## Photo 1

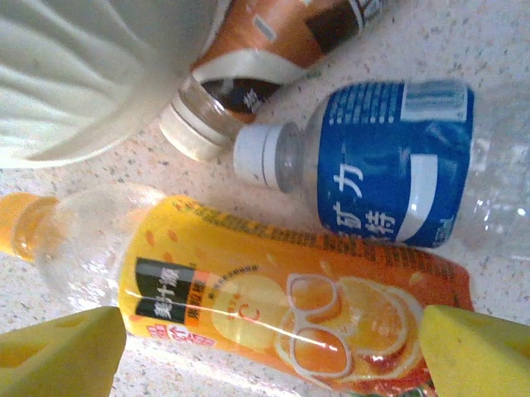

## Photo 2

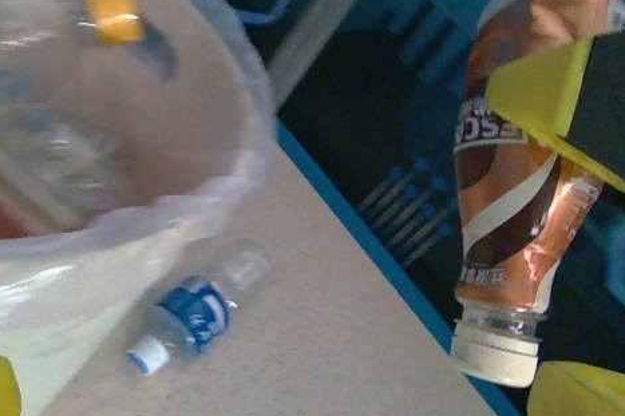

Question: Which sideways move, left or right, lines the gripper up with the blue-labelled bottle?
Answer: left

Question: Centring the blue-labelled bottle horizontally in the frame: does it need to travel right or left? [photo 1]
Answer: left

